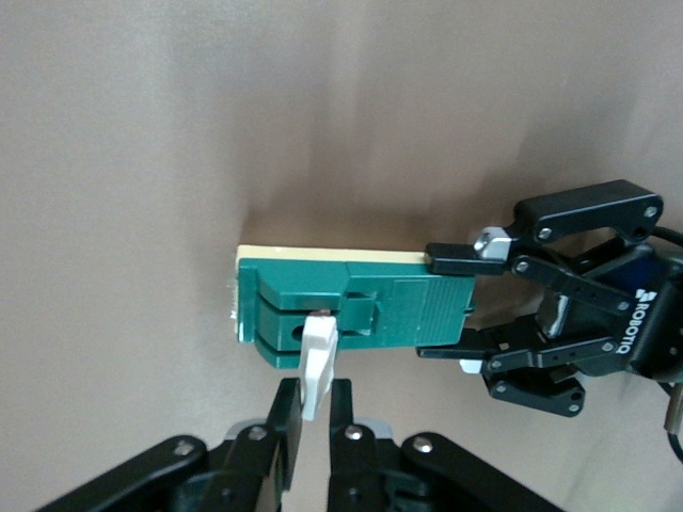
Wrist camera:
Need the closer of the surface at [35, 68] and the surface at [144, 399] to the camera. -> the surface at [35, 68]
How far does the camera sit from the surface at [73, 484]? Measure in millimeters. -> 260 mm
Which is further into the scene, the surface at [222, 257] or the surface at [149, 96]? -> the surface at [222, 257]
I want to know how far the surface at [223, 162] is from the camera. Measure in millimeters. -> 193 mm
Quick check: how far is the surface at [149, 96] from the surface at [144, 399]? Measure in millimeters. -> 170 mm
Find out if the surface at [75, 221] is farther than 440 mm from the camera -> no
Please compute the straight-line distance between the surface at [73, 484] and the surface at [75, 221]. Measure in millimeters. -> 181 mm
how far is the surface at [35, 68] from the surface at [222, 257] in real life
Measure in millimeters. -> 109 mm
